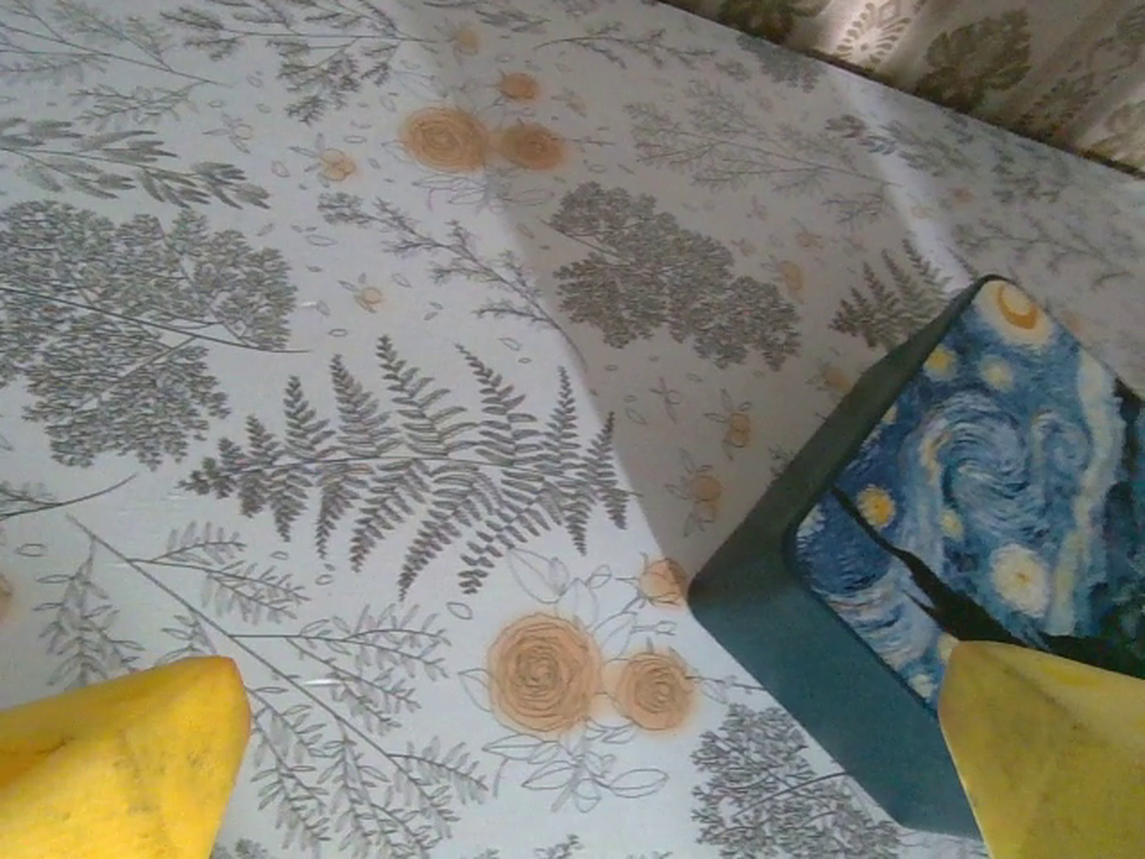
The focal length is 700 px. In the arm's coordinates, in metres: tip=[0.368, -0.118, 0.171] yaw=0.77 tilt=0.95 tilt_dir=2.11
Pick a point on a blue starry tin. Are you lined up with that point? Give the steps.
Blue starry tin: pixel (975, 475)
Going straight down, the gripper lands at: (447, 738)
Error right in the image ~ 0.159 m
Error up in the image ~ 0.077 m
Image right, in the arm's axes = (cos(yaw), sin(yaw)) = (cos(0.77), sin(0.77)) = (0.718, 0.696)
Image up, in the arm's axes = (-sin(yaw), cos(yaw)) = (-0.696, 0.718)
Move = error right * image right + error up * image up = 0.159 * (0.718, 0.696) + 0.077 * (-0.696, 0.718) = (0.061, 0.166) m
Target = tip + move = (0.368, -0.118) + (0.061, 0.166) = (0.429, 0.048) m
Length of the move = sqrt(0.061**2 + 0.166**2) = 0.177 m
Lined up (within 0.02 m)? 0.177 >= 0.02, so no
